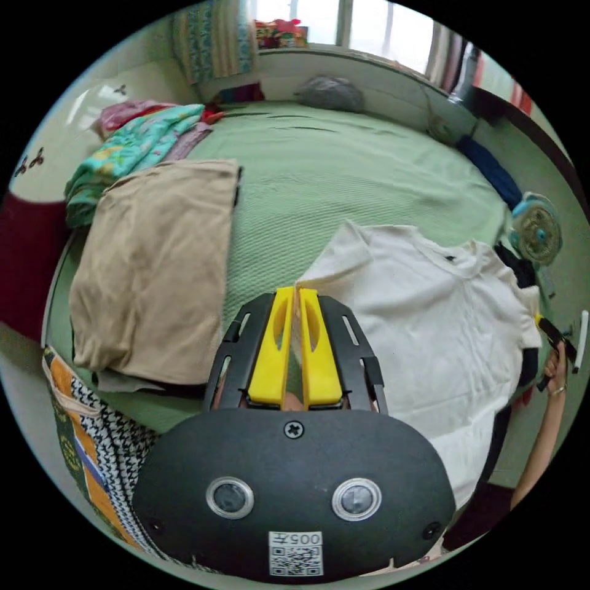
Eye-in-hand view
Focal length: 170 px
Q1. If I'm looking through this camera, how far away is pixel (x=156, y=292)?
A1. 13.6 centimetres

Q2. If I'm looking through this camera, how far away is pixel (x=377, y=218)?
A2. 23.5 centimetres

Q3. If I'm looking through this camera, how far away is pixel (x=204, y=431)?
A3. 4.3 centimetres

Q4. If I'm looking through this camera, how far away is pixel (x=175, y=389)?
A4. 15.3 centimetres

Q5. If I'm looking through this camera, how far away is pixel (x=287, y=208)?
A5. 23.0 centimetres

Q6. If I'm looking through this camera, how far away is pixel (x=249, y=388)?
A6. 6.5 centimetres

